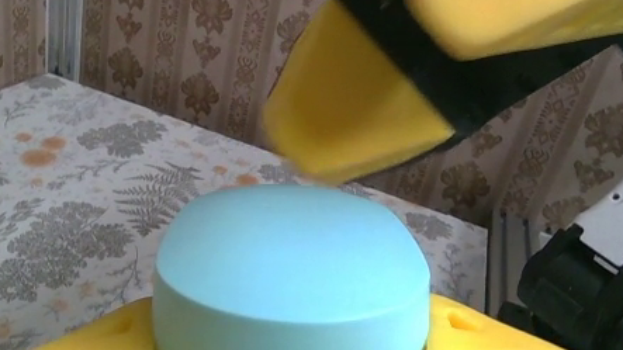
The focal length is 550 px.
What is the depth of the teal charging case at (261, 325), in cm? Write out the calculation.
Real span ≈ 3.4 cm
Edges: (153, 325), (428, 325)
Span in pixels = 428 - 153 = 275 px
Distance from the camera = focal length * real span / span in pixels = 550 * 3.4 / 275 = 6.8 cm
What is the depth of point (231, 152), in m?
0.765
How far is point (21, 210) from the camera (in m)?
0.566
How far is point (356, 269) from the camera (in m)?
0.070
